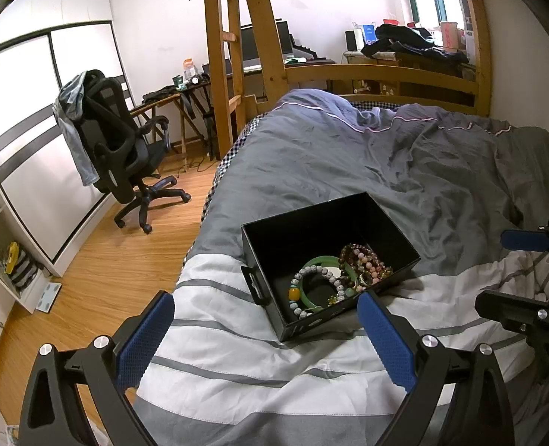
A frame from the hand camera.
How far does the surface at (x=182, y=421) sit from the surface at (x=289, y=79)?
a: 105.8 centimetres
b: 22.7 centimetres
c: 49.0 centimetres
a: 105.8 centimetres
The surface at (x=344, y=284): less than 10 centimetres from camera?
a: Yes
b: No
b: No
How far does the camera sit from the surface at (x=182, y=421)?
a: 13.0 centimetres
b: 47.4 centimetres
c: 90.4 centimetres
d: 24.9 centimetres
a: 13.0 centimetres
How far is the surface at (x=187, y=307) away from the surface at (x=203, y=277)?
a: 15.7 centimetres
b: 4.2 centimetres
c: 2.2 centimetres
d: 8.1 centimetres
b: 4.2 centimetres
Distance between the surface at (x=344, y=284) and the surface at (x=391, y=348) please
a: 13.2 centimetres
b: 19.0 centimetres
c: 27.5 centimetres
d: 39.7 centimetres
b: 19.0 centimetres
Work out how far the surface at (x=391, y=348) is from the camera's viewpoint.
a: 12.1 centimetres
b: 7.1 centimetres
b: 7.1 centimetres
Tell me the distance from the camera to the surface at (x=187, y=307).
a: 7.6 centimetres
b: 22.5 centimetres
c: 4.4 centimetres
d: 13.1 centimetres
b: 22.5 centimetres
